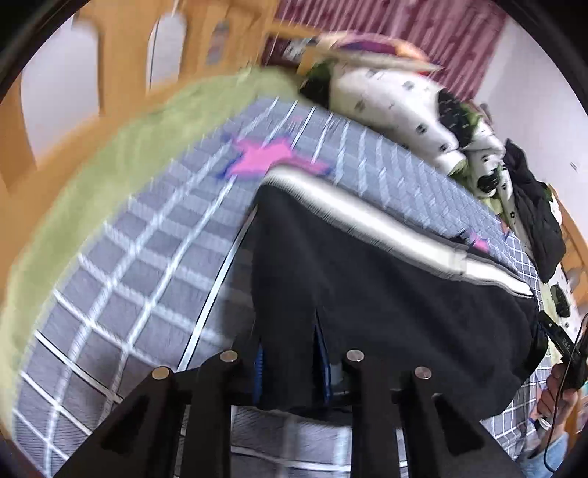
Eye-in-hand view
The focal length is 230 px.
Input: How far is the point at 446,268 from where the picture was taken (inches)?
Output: About 8.5in.
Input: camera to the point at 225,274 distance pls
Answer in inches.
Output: I'd estimate 7.2in.
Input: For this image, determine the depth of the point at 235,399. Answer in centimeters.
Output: Looks like 6.2cm.
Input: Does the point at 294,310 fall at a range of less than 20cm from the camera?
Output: Yes.
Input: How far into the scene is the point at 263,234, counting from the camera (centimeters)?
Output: Estimated at 17.6cm.
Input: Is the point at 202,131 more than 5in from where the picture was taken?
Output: Yes.
